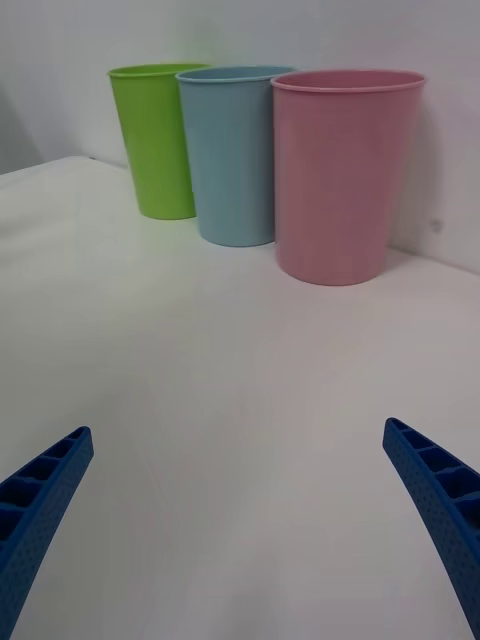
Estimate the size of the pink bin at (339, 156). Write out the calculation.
Real size ≈ 26.2 cm
Edges: (348, 70), (348, 284)
Apparent size = 284 - 70 = 214 px
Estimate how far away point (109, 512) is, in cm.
28.1
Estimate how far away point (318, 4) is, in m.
0.48
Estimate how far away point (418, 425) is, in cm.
32.8
